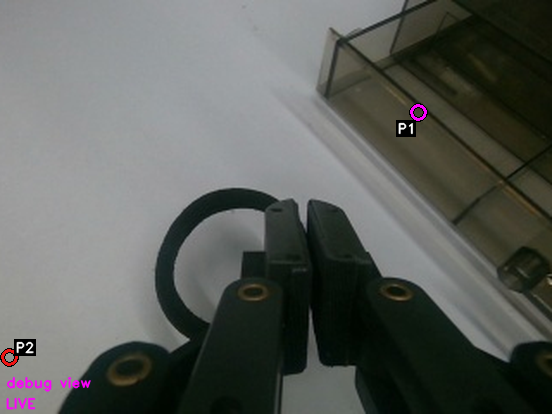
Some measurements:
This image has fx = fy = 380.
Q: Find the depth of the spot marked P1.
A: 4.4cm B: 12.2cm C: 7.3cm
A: B
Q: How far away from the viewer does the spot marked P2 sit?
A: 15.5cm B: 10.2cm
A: B
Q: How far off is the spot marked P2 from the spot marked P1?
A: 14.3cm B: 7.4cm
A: A
